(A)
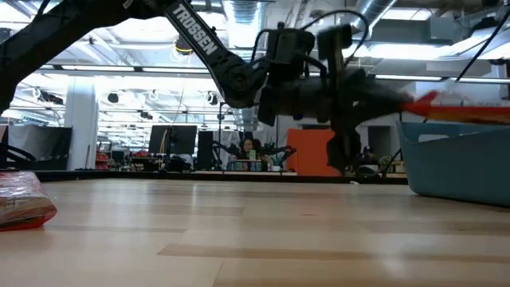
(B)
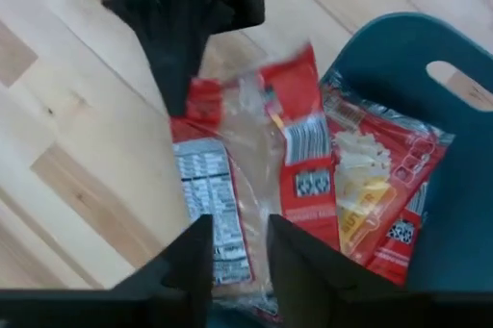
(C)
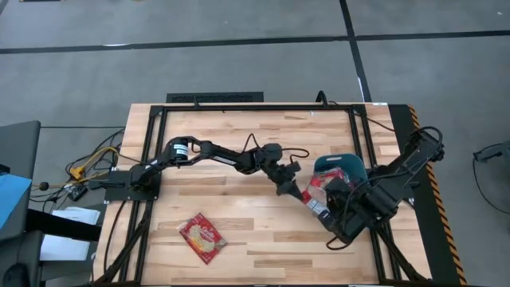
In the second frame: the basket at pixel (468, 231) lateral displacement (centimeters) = 21.4 right
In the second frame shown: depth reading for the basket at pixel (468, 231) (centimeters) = 26.7
